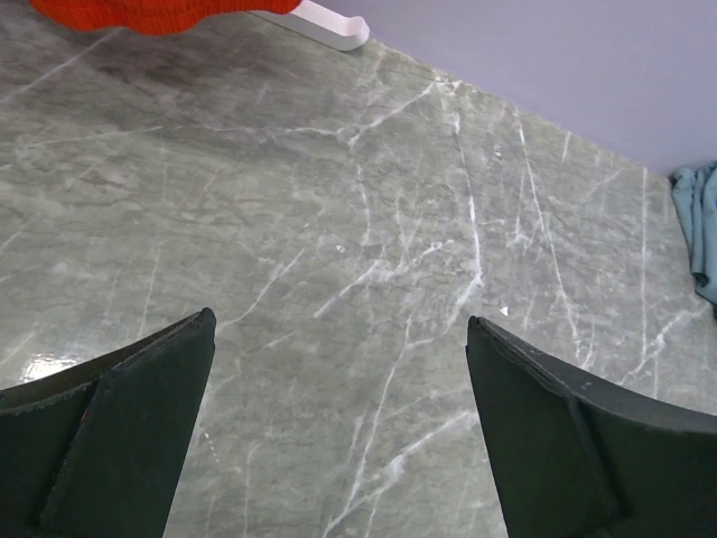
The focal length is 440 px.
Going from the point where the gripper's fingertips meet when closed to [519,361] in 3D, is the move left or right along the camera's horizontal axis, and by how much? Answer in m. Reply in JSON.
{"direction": "right", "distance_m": 0.044}

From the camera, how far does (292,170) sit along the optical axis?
38.9 centimetres

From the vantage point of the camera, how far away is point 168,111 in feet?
1.18

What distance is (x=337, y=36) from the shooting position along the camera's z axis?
44.9 centimetres

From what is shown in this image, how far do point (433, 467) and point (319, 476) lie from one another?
9.4 cm

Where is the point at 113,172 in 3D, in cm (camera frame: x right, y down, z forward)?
(-18.2, -7.5, 32.5)

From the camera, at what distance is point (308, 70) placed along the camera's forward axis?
43.9cm

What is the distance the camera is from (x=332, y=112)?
0.43 metres

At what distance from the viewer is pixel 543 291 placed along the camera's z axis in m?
0.46

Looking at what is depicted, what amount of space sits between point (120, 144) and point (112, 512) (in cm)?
31.5

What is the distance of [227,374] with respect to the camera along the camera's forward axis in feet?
1.01

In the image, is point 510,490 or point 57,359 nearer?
point 510,490

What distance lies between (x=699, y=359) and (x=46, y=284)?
67.8cm

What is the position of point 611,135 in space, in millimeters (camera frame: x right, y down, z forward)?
(348, -187, 595)

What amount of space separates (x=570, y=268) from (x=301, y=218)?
315 mm

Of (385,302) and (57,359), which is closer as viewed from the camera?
(57,359)

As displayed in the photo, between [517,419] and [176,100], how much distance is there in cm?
37.1

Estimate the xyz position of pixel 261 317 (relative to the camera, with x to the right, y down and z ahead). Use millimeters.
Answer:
(-72, 35, 331)

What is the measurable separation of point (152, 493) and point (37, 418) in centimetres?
4.9

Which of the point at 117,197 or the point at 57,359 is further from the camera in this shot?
the point at 117,197

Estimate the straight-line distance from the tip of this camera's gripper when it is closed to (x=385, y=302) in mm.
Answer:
233

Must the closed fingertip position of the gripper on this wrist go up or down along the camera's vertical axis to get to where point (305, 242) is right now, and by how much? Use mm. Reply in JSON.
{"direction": "up", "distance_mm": 42}

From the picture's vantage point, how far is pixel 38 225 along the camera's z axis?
0.958 ft

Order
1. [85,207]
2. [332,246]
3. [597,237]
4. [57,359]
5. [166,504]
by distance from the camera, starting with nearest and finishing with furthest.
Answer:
[166,504], [57,359], [85,207], [332,246], [597,237]

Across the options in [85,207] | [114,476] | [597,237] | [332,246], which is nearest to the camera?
[114,476]

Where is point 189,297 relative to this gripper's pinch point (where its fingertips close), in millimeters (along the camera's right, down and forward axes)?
(-115, 1, 166)

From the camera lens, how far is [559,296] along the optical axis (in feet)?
1.54
